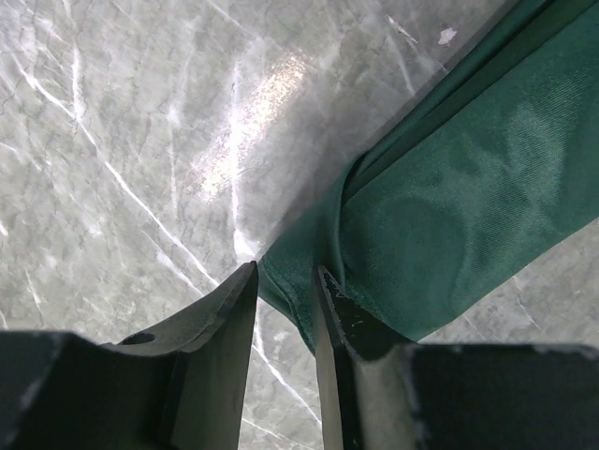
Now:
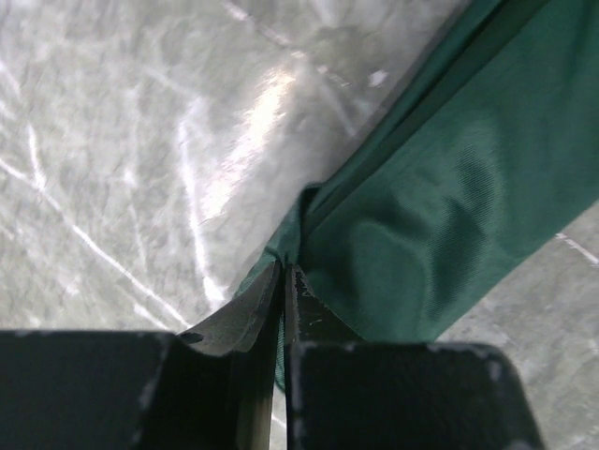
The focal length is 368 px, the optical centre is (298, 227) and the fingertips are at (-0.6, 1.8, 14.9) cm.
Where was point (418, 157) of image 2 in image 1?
[472, 127]
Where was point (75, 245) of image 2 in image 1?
[105, 183]
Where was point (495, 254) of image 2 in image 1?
[539, 223]
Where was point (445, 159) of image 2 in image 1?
[504, 127]
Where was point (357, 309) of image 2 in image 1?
[389, 275]
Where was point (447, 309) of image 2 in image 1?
[482, 282]
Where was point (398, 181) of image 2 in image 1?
[447, 151]
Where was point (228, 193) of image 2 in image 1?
[274, 143]
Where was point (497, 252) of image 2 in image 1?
[541, 221]
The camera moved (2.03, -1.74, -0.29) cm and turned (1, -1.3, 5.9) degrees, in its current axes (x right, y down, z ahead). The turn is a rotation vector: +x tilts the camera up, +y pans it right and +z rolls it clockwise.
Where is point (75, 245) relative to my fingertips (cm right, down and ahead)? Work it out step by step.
Same point in image 1: (105, 183)
Lens distortion: small
Without the rotation = (105, 183) rotated by (-1, 1.3, -5.9) degrees = (113, 209)
Parallax in x = 113 − 75 = 38 px
Pixels from centre = 113 − 298 = -185 px
Depth = (focal length × move right − pixels from centre × move ahead) ÷ parallax = (368 × 2.03 − (-185) × (-0.29)) ÷ 38 = (747.04 − 53.65) ÷ 38 = 693.39 ÷ 38 = 18.2 cm
Right of the camera ≈ -11.2 cm
Down from the camera ≈ 0.9 cm
From the fingertips = (right, down, depth) − fingertips = (-11.2, 0.9, 18.2) − (-0.6, 1.8, 14.9) = (-10.6, -0.9, 3.3) cm
Would the fingertips close on that exact spot? no
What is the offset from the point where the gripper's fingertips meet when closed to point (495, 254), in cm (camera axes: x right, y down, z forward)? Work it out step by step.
Same point in image 1: (539, 223)
Lens distortion: small
Without the rotation = (539, 223) rotated by (-1, 1.3, -5.9) degrees = (550, 204)
Parallax in x = 550 − 495 = 55 px
Pixels from centre = 550 − 298 = 252 px
Depth = (focal length × move right − pixels from centre × move ahead) ÷ parallax = (368 × 2.03 − 252 × (-0.29)) ÷ 55 = (747.04 − (-73.08)) ÷ 55 = 820.12 ÷ 55 = 14.9 cm
Right of the camera = (x − centre x) × depth ÷ focal length = (495 − 298) × 14.9 ÷ 368 = 8.0 cm
Down from the camera = (y − centre y) × depth ÷ focal length = (254 − 227) × 14.9 ÷ 368 = 1.1 cm
From the fingertips = (right, down, depth) − fingertips = (8.0, 1.1, 14.9) − (-0.6, 1.8, 14.9) = (8.6, -0.7, 0.0) cm
Would the fingertips close on that exact spot? no
